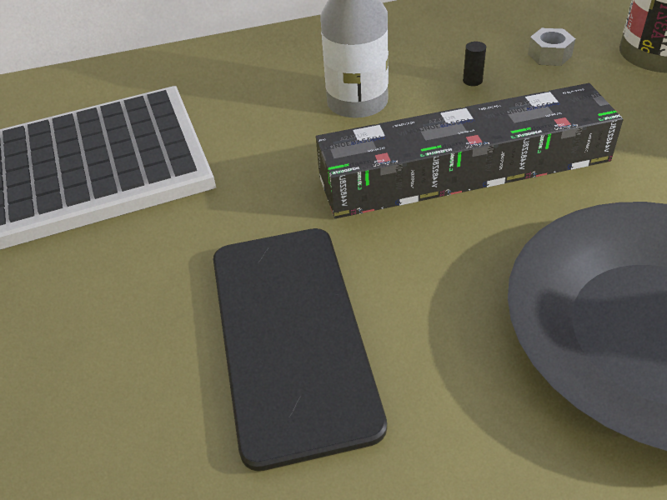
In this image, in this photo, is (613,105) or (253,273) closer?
(253,273)

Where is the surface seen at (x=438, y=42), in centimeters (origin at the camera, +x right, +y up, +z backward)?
(9.5, 18.8, -62.8)

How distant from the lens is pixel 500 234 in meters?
0.455

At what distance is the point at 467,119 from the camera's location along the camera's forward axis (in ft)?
1.578

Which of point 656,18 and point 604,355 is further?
point 656,18

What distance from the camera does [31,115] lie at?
0.585 meters

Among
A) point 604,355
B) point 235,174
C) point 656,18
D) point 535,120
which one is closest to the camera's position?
point 604,355

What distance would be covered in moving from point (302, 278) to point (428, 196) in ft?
0.373

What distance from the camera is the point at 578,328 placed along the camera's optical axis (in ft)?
1.292

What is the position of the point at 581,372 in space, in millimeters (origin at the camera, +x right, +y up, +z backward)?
(131, -65, -366)

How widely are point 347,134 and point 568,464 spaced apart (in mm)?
253

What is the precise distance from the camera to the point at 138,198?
0.484 metres

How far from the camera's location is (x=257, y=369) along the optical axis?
382mm

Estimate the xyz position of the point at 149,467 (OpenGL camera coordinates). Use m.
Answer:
(-0.094, -0.111, -0.354)

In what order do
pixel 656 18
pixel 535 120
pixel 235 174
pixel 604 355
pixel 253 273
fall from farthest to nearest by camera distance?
pixel 656 18 > pixel 235 174 > pixel 535 120 > pixel 253 273 > pixel 604 355

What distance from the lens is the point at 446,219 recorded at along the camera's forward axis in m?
0.468

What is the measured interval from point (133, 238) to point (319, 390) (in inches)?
7.25

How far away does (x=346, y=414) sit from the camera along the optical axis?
0.359 m

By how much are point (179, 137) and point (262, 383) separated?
0.747 ft

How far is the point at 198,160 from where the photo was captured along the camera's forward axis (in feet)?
1.661

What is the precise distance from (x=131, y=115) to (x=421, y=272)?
27.0 centimetres

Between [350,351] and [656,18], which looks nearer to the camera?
[350,351]

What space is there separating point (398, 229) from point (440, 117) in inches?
3.43
